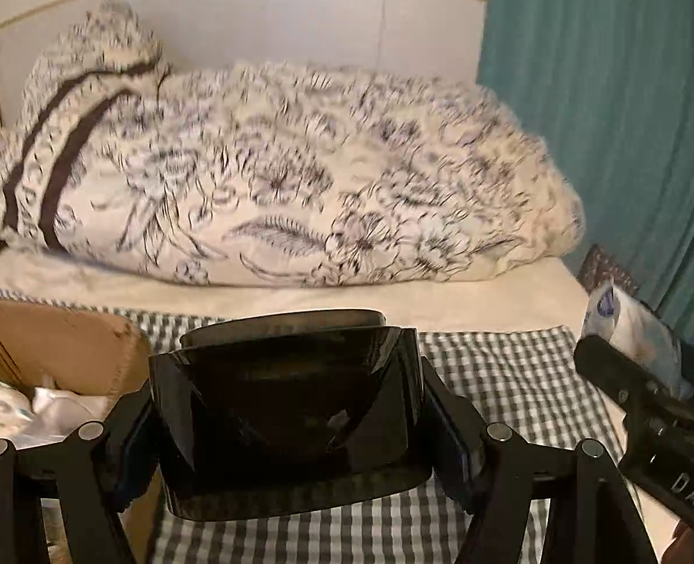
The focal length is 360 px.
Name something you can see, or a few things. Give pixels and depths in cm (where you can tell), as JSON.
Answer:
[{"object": "open cardboard box", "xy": [18, 351], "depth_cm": 24.8}, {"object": "pale blue packet", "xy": [637, 328]}, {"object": "floral quilt", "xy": [297, 184], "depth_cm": 46.9}, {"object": "grey checked cloth", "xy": [481, 368], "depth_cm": 41.3}, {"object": "glossy black tray", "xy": [284, 409], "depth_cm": 7.7}]

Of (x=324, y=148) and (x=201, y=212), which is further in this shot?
(x=324, y=148)

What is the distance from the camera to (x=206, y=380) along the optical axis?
0.075m

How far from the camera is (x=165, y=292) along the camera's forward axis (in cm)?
46.5

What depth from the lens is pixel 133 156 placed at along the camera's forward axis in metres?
0.403

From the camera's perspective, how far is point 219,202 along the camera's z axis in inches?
17.18

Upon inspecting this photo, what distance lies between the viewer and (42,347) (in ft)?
0.795

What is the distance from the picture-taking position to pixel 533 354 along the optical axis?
43.9 centimetres

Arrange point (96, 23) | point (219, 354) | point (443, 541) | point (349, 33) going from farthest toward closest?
point (349, 33)
point (96, 23)
point (443, 541)
point (219, 354)

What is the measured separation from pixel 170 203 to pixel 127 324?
0.816 feet

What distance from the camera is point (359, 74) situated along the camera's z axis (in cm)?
64.9

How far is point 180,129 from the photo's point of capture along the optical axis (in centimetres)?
45.0

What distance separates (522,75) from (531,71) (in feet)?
0.150

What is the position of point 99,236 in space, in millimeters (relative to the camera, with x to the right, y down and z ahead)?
(-333, -61, 396)

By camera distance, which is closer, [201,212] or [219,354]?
[219,354]

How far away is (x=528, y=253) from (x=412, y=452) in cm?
57.4

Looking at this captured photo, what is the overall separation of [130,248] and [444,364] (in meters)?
0.434

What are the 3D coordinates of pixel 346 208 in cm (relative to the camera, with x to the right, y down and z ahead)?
(0.0, -10.1, 48.5)
